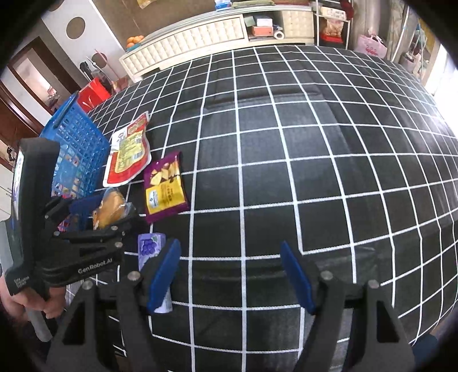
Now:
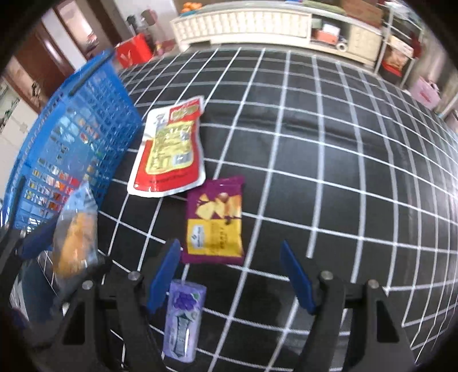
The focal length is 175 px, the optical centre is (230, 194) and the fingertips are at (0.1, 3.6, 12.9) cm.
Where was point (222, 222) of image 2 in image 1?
[168, 181]
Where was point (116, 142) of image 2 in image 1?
[91, 166]
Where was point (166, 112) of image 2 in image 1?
[124, 130]
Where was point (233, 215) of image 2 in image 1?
[174, 174]
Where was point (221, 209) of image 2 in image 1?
[166, 174]
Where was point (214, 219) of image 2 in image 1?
[162, 182]
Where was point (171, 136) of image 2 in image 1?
[129, 144]
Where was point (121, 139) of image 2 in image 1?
[94, 163]
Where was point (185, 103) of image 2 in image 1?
[137, 119]
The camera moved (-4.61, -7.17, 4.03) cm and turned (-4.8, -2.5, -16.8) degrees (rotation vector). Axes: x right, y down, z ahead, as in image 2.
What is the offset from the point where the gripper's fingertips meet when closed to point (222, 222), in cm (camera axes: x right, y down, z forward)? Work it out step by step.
In image 1: (168, 181)
Lens distortion: small
With the camera's turn undone = (168, 181) rotated by (4.8, 2.5, 16.8) degrees = (184, 150)
Disparity in y = 150 - 222 = -72 px
Pixels from centre = 150 - 194 = -44 px
Depth = (focal length × move down - pixels from centre × move ahead) / disparity = (175 × (-7.17) - (-44) × 4.03) / (-72) = (-1254.75 - (-177.32)) / (-72) = -1077.43 / (-72) = 15.0 cm
Right of the camera = (x - centre x) × depth / focal length = (222 - 230) × 15.0 / 175 = -0.7 cm
Down from the camera = (y - centre y) × depth / focal length = (222 - 194) × 15.0 / 175 = 2.4 cm
From the fingertips = (right, down, depth) - fingertips = (-0.7, 2.4, 15.0) - (0.1, 3.6, 12.9) = (-0.8, -1.2, 2.1) cm
Between the fingers? no
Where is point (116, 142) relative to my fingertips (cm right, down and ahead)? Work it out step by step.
In image 1: (91, 166)
Lens distortion: too large to triangulate
Estimated depth ≈ 18.9 cm
Right of the camera ≈ -15.1 cm
Down from the camera ≈ -7.0 cm
From the fingertips = (right, down, depth) - fingertips = (-15.1, -7.0, 18.9) - (0.1, 3.6, 12.9) = (-15.2, -10.6, 6.0) cm
Between the fingers? no
